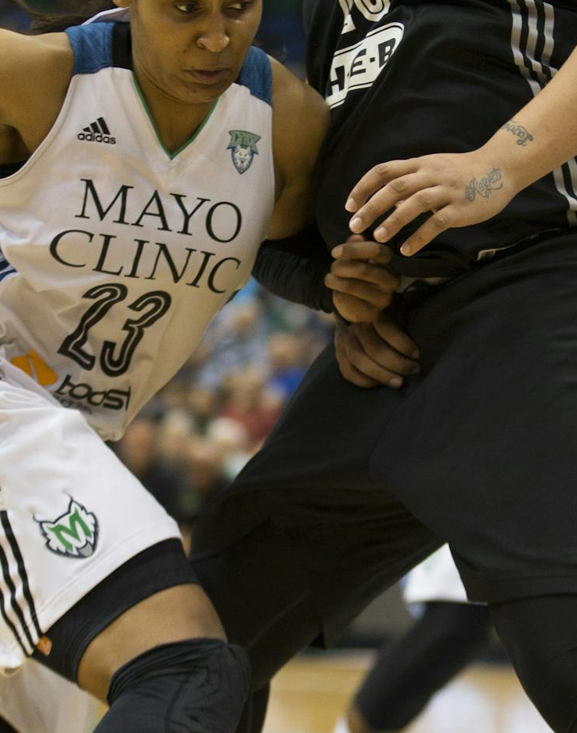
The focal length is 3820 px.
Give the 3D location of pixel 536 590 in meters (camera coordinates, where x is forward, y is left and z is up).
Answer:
(4.79, -0.31, -0.28)

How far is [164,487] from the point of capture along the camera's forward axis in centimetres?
2540

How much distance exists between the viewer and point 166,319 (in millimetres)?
5637

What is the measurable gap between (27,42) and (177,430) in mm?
21039

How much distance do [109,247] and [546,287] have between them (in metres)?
0.66

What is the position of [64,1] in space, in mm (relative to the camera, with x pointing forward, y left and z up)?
(37519, 2202, 3583)

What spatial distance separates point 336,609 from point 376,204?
1.21 metres

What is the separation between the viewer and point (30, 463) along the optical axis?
16.7ft

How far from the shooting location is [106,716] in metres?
4.77

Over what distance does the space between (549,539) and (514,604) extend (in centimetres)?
11

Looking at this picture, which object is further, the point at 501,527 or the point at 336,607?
the point at 336,607

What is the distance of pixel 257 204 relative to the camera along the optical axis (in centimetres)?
563

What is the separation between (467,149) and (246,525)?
0.90 m

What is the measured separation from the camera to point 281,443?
5.76m

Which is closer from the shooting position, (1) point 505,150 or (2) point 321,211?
(1) point 505,150

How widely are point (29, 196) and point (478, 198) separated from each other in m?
0.86

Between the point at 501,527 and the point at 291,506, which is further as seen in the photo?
the point at 291,506

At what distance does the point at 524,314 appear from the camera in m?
5.12

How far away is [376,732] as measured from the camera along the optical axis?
29.5 ft

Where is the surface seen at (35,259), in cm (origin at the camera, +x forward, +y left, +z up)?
(544, 36, 15)

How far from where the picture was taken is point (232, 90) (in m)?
5.53
